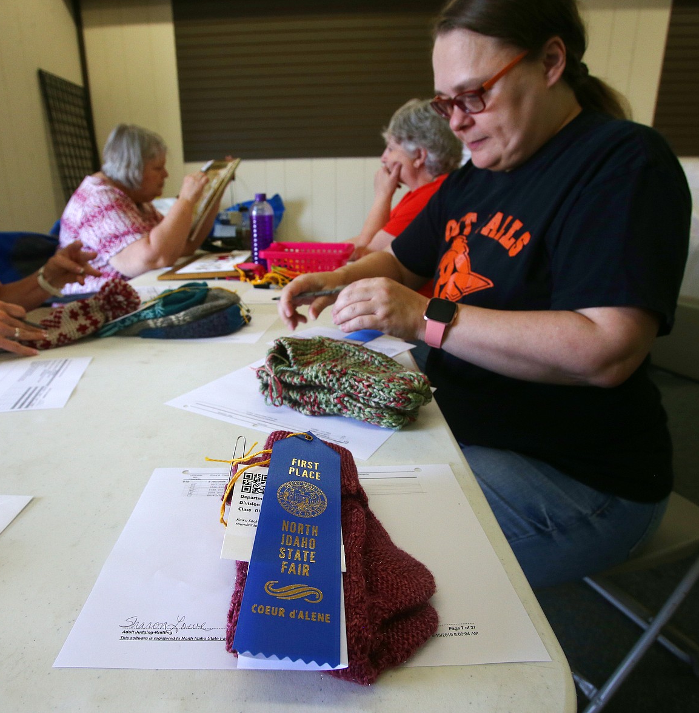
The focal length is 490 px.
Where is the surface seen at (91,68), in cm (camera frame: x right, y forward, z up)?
(-150, 282, 167)

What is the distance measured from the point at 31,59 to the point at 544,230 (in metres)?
2.73

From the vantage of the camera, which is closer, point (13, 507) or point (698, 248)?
point (13, 507)

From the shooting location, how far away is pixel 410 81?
270 cm

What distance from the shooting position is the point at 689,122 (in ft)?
8.90

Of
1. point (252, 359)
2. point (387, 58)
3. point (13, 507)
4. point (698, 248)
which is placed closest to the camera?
point (13, 507)

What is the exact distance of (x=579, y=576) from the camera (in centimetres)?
83

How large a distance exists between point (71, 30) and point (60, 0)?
0.14 meters

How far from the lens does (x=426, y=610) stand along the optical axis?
39cm

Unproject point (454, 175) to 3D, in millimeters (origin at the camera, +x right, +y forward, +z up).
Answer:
(255, 1182, 439)

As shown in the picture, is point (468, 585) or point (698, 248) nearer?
point (468, 585)

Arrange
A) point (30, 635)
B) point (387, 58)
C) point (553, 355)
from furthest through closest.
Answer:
1. point (387, 58)
2. point (553, 355)
3. point (30, 635)

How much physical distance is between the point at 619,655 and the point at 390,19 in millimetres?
2934

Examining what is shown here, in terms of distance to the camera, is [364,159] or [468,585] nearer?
[468,585]

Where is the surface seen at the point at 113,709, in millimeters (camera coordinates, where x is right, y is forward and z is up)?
(-158, 326, -236)

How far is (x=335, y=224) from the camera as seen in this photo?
307 cm

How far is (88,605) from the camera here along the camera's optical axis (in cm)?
40

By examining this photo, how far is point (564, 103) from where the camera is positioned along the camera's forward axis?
906 mm

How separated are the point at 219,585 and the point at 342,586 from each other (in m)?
0.12

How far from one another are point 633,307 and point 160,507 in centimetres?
67

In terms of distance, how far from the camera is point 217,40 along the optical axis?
2701mm

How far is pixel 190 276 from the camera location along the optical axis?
1.75 metres

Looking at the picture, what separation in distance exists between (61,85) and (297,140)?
4.18ft
